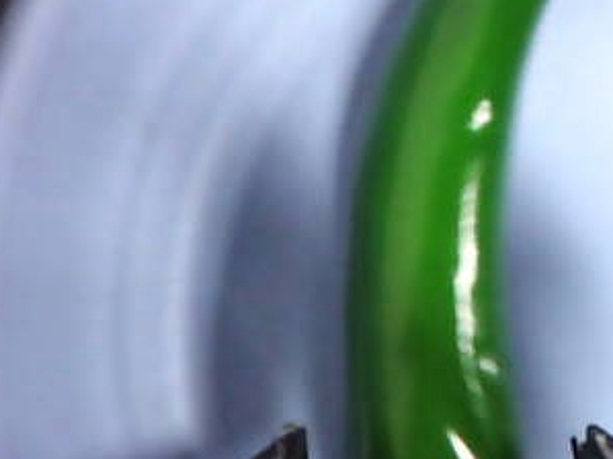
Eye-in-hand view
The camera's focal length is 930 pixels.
- Guess how far the pepper @ x=464, y=187 is from the lens. (in metres)
= 0.168
- need distance the point at x=415, y=296 to the pepper @ x=464, y=187
(in metres)
= 0.022
- camera to the point at x=460, y=111 distance pls
(in metres)
= 0.170
